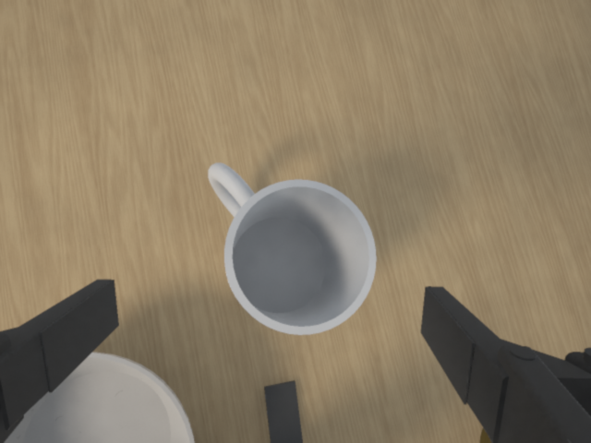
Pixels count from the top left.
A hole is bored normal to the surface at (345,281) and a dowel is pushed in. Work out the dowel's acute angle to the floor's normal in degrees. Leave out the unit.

90

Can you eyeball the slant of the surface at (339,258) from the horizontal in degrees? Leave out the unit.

89

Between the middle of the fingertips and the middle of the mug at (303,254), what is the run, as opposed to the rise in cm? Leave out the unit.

3.2

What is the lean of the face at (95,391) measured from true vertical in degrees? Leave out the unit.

90

